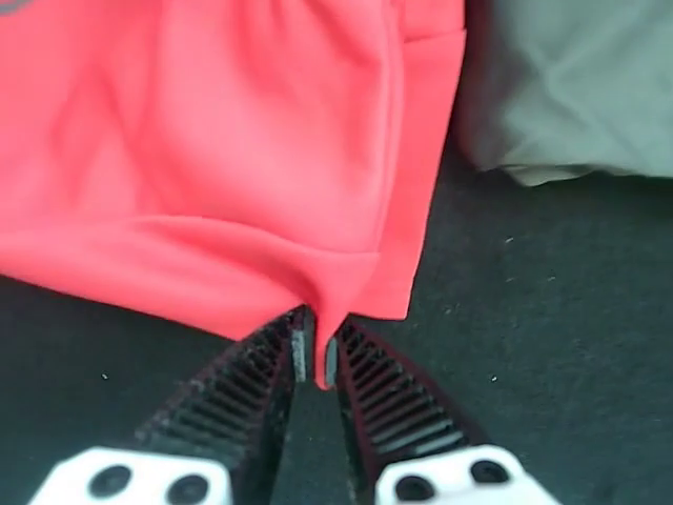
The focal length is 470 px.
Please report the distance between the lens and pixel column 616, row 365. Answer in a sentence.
From the lens, pixel column 616, row 365 is about 8 inches away.
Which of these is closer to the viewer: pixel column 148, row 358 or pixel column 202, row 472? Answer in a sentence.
Of the two, pixel column 148, row 358 and pixel column 202, row 472, the one nearest the camera is pixel column 202, row 472.
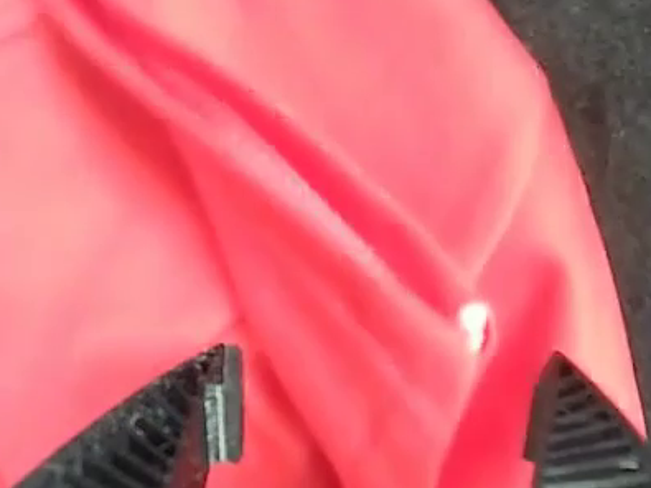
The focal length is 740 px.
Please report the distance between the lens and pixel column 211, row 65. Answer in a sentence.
From the lens, pixel column 211, row 65 is about 6 inches away.
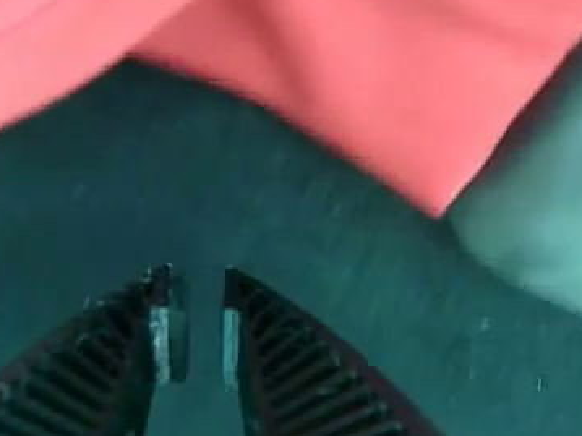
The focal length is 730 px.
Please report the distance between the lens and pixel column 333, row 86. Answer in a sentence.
From the lens, pixel column 333, row 86 is about 5 inches away.
